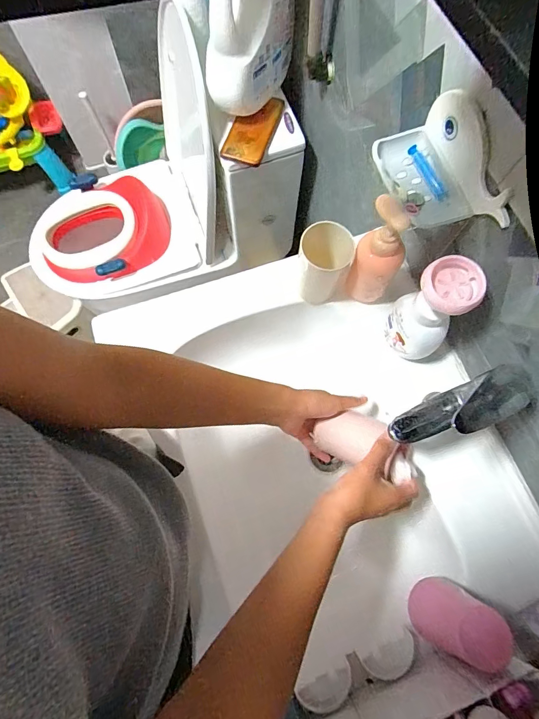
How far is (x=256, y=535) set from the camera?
585 mm

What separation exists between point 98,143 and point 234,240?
2.840 ft

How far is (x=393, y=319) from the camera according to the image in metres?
0.51

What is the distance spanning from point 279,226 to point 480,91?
55.4 centimetres

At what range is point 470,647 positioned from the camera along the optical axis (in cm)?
36.8

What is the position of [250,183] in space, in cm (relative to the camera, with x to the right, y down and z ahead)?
(-3.8, -35.8, 76.0)

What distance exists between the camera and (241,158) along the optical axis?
2.197 ft

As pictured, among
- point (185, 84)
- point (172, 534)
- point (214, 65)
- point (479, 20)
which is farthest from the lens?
point (185, 84)

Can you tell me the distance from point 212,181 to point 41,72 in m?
0.88

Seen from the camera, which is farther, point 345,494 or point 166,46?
point 166,46

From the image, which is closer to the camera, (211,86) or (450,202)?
(450,202)

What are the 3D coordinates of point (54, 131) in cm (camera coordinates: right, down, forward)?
(-75.3, -79.8, 130.3)

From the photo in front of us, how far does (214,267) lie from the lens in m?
0.97

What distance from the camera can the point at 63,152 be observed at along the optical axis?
138.8 centimetres

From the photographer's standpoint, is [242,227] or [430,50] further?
[242,227]

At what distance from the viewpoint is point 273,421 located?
46.1 centimetres

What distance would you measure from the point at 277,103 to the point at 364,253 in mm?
406

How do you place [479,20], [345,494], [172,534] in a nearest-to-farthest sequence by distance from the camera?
[479,20], [172,534], [345,494]

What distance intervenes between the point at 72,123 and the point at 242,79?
1.01 m

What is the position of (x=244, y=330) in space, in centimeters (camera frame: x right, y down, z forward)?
(-4.0, -4.7, 59.1)

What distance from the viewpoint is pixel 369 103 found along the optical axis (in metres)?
0.54

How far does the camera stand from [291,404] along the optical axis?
458 mm

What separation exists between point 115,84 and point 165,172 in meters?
0.45
